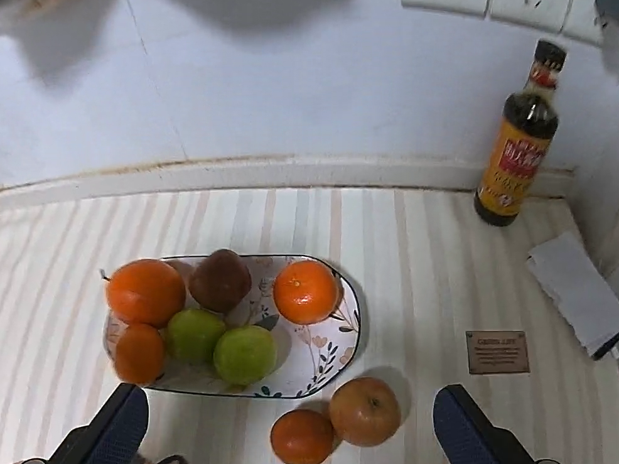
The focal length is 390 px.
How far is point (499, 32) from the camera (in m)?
0.286
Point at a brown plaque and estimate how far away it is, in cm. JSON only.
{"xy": [492, 352], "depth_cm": 36.7}
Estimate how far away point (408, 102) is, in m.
0.387
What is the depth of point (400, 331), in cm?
39.3
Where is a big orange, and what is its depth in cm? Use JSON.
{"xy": [147, 292], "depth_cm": 36.4}
